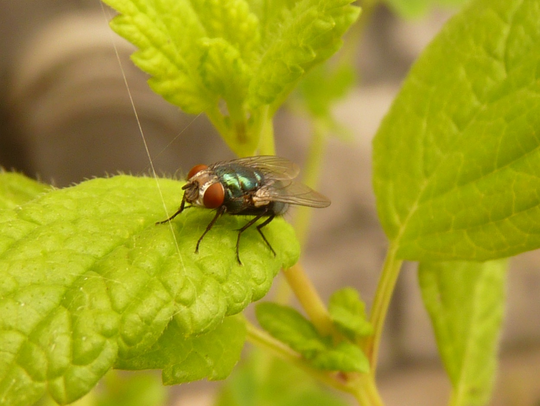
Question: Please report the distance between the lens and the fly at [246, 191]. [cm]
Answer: 4.9 cm.

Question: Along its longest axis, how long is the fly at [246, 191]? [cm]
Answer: 1.1 cm.

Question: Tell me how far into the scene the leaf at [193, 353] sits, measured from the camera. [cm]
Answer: 4.2 cm.

